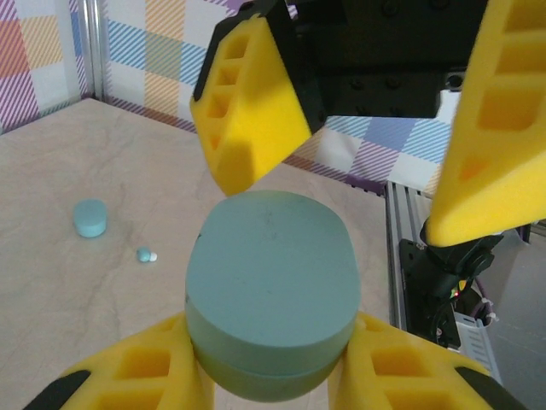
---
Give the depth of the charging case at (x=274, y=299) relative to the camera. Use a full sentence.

Relative to the camera, the charging case at (x=274, y=299) sits at a depth of 6.7 cm.

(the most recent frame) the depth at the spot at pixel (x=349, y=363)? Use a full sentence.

Looking through the camera, the spot at pixel (x=349, y=363) is about 6.4 cm away.

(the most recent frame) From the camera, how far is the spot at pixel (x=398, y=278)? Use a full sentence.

Looking through the camera, the spot at pixel (x=398, y=278) is about 52.4 cm away.

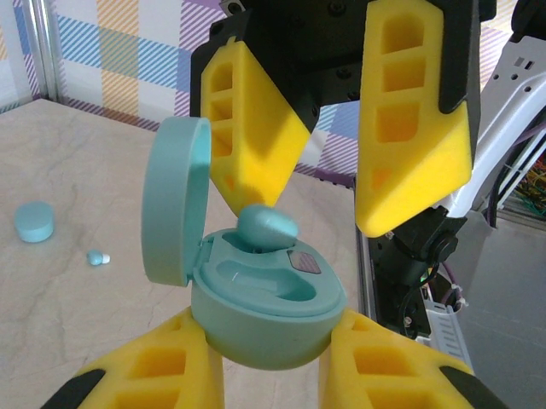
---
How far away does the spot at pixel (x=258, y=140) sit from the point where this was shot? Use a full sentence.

The estimated depth of the spot at pixel (x=258, y=140) from the camera is 12.2 cm.

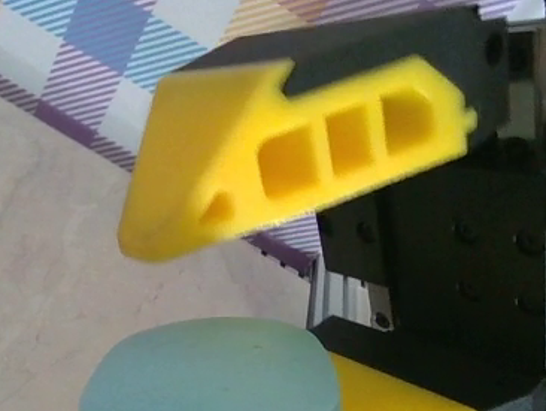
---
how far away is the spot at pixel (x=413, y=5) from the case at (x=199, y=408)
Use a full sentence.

The distance from the case at (x=199, y=408) to the spot at pixel (x=413, y=5) is 69.1 cm.

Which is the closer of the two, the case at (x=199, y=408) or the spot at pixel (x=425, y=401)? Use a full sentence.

In this photo, of the case at (x=199, y=408) and the spot at pixel (x=425, y=401), the one closer to the camera is the case at (x=199, y=408).

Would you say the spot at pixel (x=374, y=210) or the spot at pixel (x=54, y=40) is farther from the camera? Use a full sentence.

Of the pair the spot at pixel (x=374, y=210) and the spot at pixel (x=54, y=40), the one farther out is the spot at pixel (x=54, y=40).

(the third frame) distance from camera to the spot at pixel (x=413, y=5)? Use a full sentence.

The estimated depth of the spot at pixel (x=413, y=5) from the camera is 69.7 cm.

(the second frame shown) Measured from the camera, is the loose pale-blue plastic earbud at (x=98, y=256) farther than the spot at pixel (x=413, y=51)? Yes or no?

yes

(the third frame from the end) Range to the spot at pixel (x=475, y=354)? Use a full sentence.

The distance from the camera to the spot at pixel (x=475, y=354) is 44.6 cm.

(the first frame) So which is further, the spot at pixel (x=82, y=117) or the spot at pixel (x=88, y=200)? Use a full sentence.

Out of the spot at pixel (x=82, y=117) and the spot at pixel (x=88, y=200), the one further from the camera is the spot at pixel (x=82, y=117).

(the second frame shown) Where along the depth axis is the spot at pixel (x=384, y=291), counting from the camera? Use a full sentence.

Measured from the camera, the spot at pixel (x=384, y=291) is 47.1 cm away.

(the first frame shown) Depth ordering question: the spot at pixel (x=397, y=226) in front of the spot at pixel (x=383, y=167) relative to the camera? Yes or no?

yes

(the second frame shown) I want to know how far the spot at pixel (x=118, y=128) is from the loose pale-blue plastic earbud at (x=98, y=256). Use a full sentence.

Going straight from the spot at pixel (x=118, y=128) to the loose pale-blue plastic earbud at (x=98, y=256) covers 38.1 cm.

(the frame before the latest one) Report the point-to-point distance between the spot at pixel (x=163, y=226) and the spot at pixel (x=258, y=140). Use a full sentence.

Going straight from the spot at pixel (x=163, y=226) to the spot at pixel (x=258, y=140) covers 6.7 cm.

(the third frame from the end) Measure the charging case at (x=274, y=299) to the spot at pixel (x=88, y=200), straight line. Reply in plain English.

Straight-line distance, the charging case at (x=274, y=299) to the spot at pixel (x=88, y=200): 48.1 cm.

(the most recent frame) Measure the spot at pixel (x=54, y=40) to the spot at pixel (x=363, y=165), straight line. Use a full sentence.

The segment joining the spot at pixel (x=54, y=40) and the spot at pixel (x=363, y=165) has a length of 74.0 cm.

